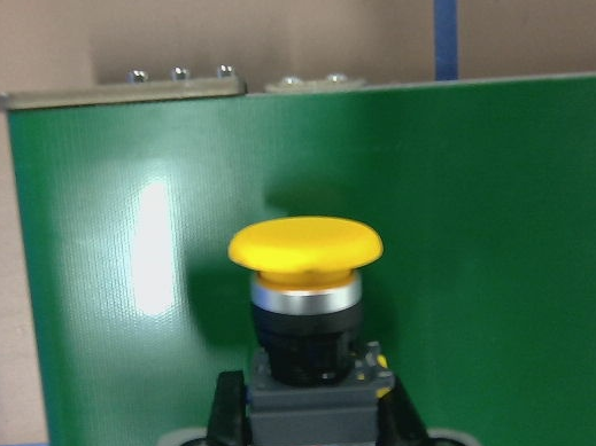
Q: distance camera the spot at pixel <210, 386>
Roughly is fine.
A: ~7 inches
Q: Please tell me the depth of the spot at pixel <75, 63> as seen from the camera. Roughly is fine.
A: ~9 inches
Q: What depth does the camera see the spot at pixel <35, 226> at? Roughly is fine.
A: ~7 inches
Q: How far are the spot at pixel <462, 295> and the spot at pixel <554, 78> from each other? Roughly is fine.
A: ~3 inches
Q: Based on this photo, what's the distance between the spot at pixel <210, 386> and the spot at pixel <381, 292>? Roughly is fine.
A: ~3 inches
